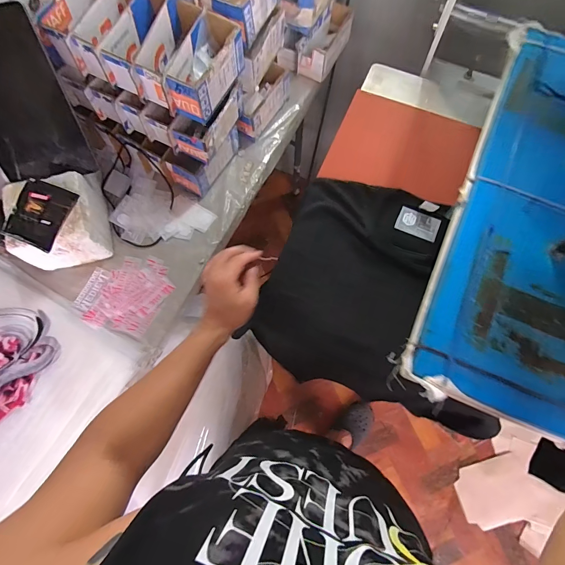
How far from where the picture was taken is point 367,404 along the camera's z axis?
4.130 ft

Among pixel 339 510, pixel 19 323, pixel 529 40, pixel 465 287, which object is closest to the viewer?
pixel 339 510

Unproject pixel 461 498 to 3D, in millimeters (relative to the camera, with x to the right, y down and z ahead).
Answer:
(661, 798, 1195)

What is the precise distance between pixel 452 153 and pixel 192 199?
51.8 centimetres

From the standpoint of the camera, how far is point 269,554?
0.22 meters

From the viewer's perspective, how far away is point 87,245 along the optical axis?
66.1 cm

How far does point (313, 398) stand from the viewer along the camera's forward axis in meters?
1.28

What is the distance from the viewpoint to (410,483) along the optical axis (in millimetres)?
1217

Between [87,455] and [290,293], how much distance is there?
40.4 cm

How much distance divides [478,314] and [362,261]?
0.784ft

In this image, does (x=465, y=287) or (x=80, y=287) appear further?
(x=80, y=287)

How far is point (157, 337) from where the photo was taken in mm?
672

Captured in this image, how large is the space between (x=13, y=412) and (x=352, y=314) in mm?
647

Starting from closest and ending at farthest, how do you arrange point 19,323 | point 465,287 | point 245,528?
1. point 245,528
2. point 465,287
3. point 19,323

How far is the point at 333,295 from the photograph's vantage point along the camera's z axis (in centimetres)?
65.4

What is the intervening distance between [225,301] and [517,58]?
59.9 centimetres

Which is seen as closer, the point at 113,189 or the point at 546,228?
the point at 546,228

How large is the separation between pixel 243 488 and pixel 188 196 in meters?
0.62

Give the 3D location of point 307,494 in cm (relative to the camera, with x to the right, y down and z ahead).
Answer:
(2.4, 20.4, 31.6)

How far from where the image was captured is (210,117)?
631mm

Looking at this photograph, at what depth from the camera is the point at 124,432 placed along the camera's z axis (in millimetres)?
381

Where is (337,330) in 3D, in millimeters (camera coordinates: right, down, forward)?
(111, 99, 677)

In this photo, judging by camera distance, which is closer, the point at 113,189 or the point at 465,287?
the point at 465,287
